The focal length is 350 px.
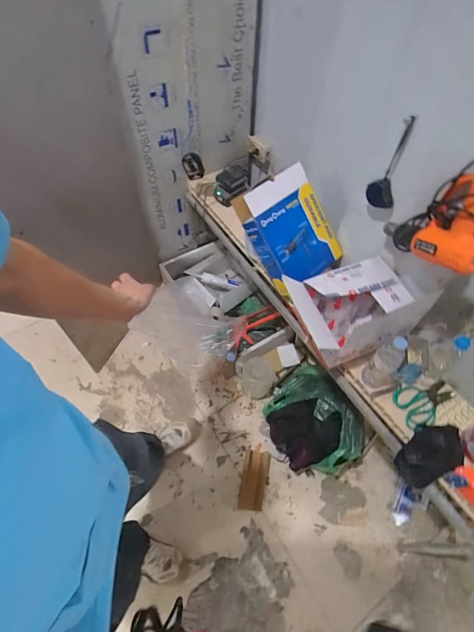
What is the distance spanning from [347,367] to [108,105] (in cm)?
108.2

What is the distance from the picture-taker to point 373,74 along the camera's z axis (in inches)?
43.99

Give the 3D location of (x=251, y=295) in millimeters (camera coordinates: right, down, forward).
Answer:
(67, -96, 1637)

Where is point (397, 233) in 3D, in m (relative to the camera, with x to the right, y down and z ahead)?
(0.413, -0.212, 0.880)

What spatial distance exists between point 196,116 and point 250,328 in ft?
2.74

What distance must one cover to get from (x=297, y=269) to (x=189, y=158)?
561 mm

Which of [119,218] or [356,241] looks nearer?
[356,241]

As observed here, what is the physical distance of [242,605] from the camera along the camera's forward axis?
1.08 metres

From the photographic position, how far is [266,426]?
136.7 cm

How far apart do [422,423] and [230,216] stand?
0.95 metres

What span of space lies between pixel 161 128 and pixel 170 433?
1.08 meters

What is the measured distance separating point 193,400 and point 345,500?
2.209 feet

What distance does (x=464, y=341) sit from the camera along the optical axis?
0.79 meters

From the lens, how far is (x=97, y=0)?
0.87m

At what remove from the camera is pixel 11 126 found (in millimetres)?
1102

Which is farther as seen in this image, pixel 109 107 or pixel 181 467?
pixel 181 467

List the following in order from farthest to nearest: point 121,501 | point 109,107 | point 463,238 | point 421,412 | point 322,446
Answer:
point 322,446 > point 109,107 > point 421,412 > point 463,238 > point 121,501

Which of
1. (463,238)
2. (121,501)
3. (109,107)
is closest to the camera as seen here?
(121,501)

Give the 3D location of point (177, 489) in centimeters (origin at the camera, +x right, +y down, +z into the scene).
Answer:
(-21.4, 61.9, 125.7)

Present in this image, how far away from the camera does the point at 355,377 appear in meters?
0.99

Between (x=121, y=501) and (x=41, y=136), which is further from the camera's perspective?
(x=41, y=136)

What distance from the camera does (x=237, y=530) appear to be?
1190mm

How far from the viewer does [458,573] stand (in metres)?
1.13
